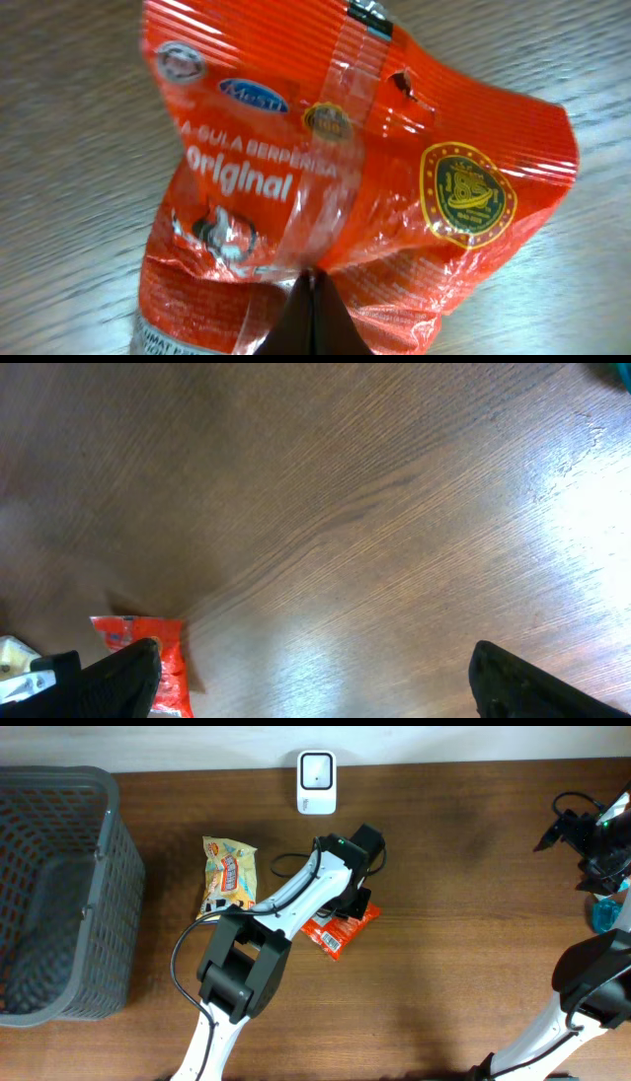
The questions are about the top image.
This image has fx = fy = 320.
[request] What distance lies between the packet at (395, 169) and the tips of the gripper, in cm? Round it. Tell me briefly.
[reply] The distance separating the packet at (395, 169) from the fingertips is 4 cm.
